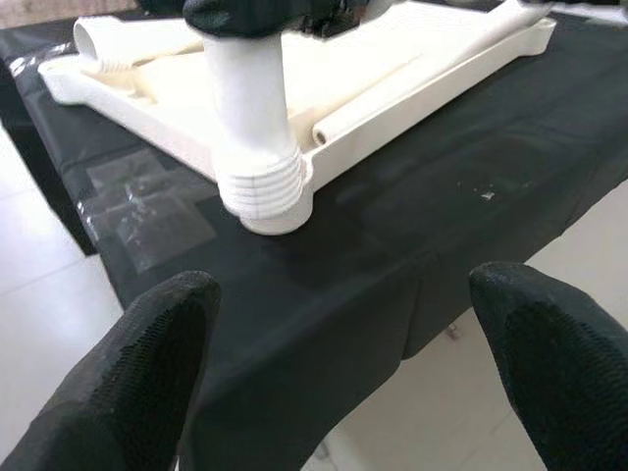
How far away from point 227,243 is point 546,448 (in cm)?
21.0

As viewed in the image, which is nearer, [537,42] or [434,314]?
[434,314]

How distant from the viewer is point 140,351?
2.59 inches

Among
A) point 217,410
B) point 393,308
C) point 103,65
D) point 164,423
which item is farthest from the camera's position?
point 103,65

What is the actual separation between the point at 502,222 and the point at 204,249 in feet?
0.670

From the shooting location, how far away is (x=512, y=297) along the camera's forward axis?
0.271 ft

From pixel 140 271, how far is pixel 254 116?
117 mm

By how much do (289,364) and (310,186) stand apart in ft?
0.376

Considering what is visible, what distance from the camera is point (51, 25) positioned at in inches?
26.62

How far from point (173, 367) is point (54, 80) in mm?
462

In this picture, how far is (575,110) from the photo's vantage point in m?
0.375

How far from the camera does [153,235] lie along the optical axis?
26.3 cm

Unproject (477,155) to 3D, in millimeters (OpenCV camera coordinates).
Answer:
(124, -64, 321)

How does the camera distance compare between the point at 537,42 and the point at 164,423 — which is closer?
the point at 164,423

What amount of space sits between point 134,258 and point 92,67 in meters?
0.248

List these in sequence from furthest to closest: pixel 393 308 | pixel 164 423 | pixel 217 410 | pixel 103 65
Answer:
pixel 103 65 > pixel 393 308 > pixel 217 410 > pixel 164 423

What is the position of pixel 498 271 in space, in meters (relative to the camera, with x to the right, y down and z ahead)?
(0.040, 0.008, 0.091)

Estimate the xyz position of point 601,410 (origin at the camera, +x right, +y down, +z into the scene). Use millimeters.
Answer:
(42, 26, 60)

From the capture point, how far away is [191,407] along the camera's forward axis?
0.271 feet

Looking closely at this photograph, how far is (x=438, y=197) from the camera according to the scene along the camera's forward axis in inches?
11.19

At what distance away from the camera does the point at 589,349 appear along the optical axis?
0.064 metres

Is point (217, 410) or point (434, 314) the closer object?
point (217, 410)

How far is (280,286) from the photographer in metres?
0.227
